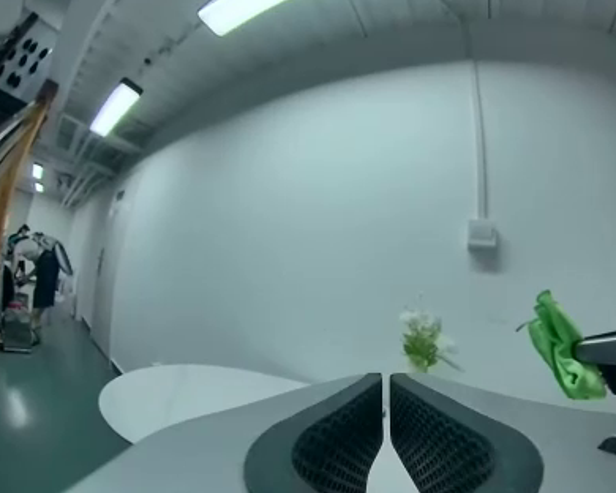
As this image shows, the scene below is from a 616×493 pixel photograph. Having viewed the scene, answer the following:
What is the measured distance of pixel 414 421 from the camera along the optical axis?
74 millimetres

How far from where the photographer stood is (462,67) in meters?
0.77

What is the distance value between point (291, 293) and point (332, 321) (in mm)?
218

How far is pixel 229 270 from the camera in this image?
4.005ft

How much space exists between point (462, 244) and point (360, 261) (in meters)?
0.35

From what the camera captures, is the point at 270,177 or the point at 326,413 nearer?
the point at 326,413

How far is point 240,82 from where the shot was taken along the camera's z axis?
1759 millimetres

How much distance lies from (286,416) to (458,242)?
758 millimetres

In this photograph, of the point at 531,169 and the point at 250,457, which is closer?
the point at 250,457

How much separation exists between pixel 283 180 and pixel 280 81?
2.713 feet

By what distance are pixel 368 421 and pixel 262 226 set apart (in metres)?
1.11

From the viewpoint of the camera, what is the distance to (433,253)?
691 mm

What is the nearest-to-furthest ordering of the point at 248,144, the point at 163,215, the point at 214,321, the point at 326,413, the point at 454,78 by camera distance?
the point at 326,413 < the point at 454,78 < the point at 214,321 < the point at 248,144 < the point at 163,215

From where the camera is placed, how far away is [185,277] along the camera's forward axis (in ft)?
4.78

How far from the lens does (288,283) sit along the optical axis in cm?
99.3

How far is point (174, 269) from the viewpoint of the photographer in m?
1.56

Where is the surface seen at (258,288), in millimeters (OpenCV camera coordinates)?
(-224, 184, 1083)

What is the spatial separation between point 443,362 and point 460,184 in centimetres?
60.3

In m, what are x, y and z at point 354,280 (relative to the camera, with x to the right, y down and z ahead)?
(0.162, 0.121, 0.830)

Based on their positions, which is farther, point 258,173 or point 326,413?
point 258,173

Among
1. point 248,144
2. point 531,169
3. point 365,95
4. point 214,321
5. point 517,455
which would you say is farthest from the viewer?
point 248,144

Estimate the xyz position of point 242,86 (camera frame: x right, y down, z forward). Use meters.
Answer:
(-0.564, -1.229, 1.724)

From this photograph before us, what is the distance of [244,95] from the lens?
1.65 meters
